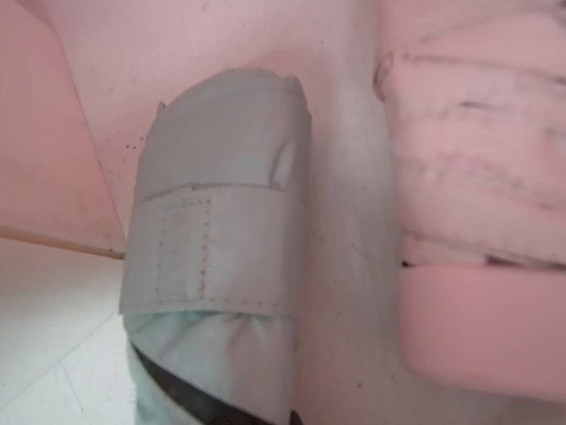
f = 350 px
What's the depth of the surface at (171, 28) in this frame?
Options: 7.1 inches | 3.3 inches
7.1 inches
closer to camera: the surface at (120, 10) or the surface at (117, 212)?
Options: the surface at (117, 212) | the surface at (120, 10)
the surface at (117, 212)
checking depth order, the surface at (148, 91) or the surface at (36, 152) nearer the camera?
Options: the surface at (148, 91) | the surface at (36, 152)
the surface at (36, 152)
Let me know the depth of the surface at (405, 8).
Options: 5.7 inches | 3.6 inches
3.6 inches
